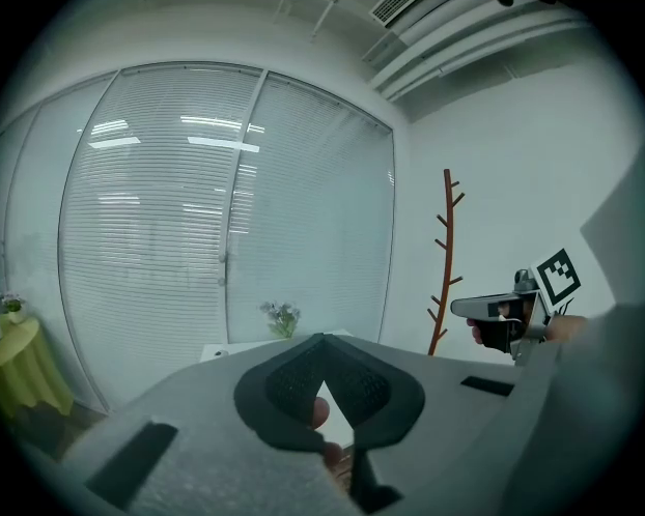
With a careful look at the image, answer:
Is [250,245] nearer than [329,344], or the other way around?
[329,344]

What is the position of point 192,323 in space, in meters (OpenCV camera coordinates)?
(-0.627, 0.317, 0.593)

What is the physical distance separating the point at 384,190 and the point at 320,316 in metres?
1.011

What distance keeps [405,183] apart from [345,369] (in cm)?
147.4

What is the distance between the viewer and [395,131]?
1110 mm

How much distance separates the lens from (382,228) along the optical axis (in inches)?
43.09

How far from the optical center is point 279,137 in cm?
72.1

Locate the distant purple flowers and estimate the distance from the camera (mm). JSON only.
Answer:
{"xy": [281, 318], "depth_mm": 543}

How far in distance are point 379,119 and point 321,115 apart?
0.559 meters

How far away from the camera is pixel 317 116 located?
80.4cm

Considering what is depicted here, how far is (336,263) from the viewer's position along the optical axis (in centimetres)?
93.5

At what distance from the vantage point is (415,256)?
1.179m

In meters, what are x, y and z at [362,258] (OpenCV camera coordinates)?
(0.267, 0.003, 1.024)

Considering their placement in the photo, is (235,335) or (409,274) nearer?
(235,335)

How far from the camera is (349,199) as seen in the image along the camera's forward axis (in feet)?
3.129

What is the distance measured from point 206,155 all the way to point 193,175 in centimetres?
11.7

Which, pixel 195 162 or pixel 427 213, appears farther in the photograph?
pixel 427 213

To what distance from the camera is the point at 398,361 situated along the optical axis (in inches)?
2.62
